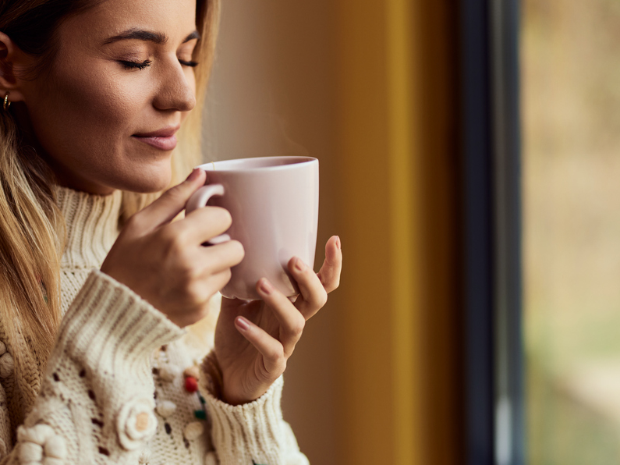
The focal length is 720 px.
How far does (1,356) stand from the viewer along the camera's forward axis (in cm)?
67

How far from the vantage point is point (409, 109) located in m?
1.37

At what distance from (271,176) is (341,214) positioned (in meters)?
0.96

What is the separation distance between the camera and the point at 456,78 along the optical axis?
4.49ft

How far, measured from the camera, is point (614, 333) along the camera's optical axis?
3.93ft

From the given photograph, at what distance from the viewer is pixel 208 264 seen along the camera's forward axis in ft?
1.90

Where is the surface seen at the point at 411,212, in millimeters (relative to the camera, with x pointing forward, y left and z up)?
(1393, -191, 38)

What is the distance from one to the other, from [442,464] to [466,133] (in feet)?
2.11

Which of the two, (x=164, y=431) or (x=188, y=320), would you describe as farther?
(x=164, y=431)

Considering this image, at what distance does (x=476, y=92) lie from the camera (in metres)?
1.35

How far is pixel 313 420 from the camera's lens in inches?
64.2

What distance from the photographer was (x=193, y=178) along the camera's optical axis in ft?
1.99

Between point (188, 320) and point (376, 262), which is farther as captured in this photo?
point (376, 262)

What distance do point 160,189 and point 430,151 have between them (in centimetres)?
75

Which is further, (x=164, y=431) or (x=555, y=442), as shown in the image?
(x=555, y=442)

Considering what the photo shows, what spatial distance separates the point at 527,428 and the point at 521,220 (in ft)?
1.29

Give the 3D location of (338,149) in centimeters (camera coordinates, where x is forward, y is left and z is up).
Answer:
(155, -6, 18)

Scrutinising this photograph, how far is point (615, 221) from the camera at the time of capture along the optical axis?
1.16 meters

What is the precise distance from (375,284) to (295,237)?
837 millimetres

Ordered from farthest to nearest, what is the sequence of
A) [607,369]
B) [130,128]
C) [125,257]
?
[607,369] → [130,128] → [125,257]

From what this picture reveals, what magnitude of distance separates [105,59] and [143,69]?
39mm

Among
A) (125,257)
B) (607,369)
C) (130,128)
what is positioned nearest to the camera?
(125,257)

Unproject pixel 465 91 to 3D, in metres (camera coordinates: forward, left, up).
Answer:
(1.35, -0.28, 0.26)
